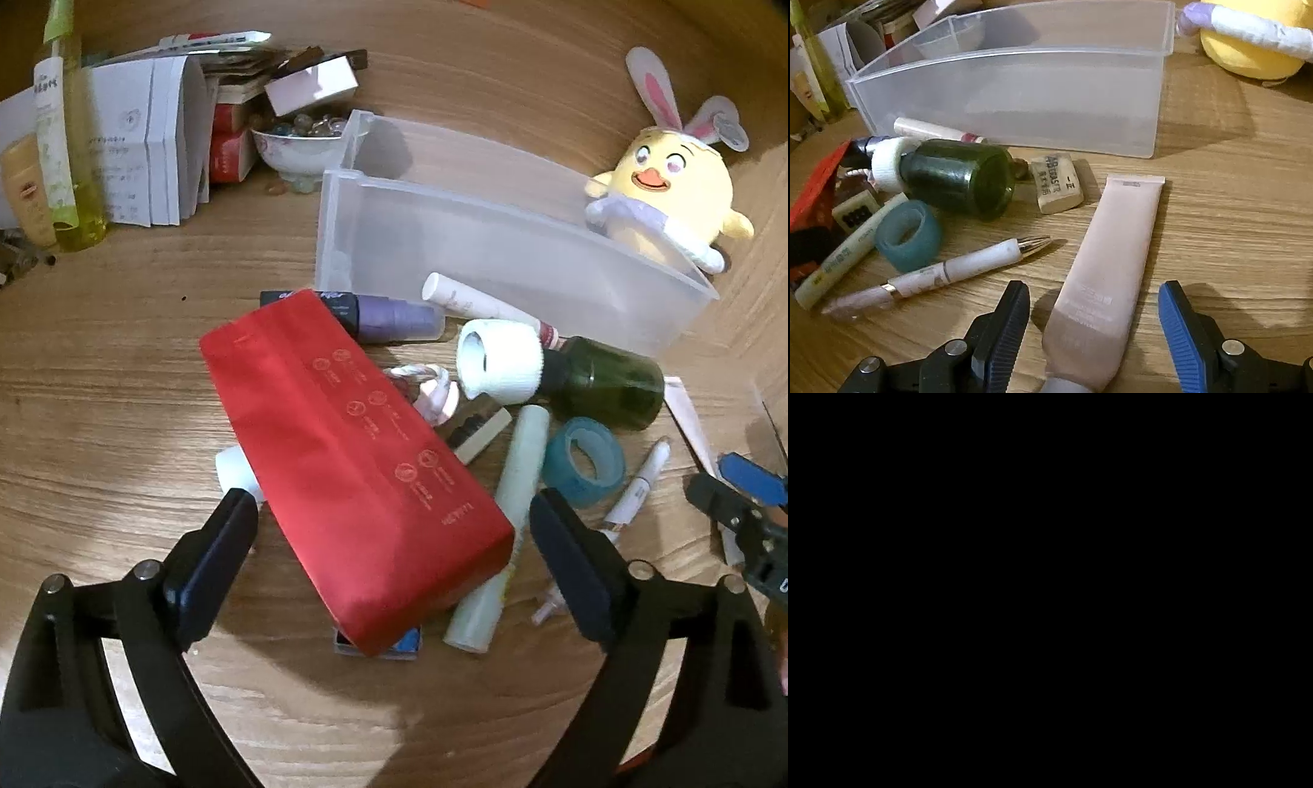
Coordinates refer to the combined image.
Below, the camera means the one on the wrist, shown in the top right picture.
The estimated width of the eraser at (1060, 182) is 1.0 inches.
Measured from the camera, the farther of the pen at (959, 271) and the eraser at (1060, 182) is the eraser.
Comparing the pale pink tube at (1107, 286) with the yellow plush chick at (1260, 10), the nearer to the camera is the pale pink tube.
